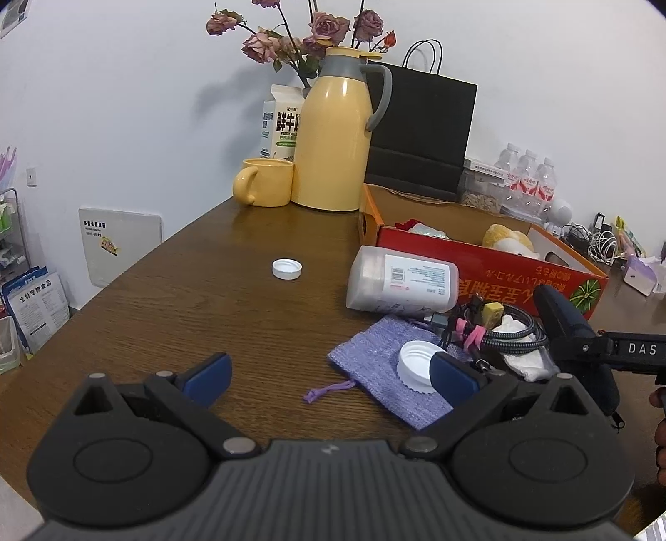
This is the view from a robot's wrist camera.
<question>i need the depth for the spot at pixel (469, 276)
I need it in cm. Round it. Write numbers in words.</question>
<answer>twenty-nine centimetres</answer>
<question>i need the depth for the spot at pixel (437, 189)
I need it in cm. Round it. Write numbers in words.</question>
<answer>sixty-five centimetres</answer>
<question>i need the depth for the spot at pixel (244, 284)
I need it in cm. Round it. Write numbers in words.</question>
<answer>twenty-nine centimetres</answer>
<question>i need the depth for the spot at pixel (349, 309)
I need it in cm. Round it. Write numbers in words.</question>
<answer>twenty-eight centimetres</answer>
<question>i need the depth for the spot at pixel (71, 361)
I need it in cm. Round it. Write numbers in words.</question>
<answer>sixteen centimetres</answer>
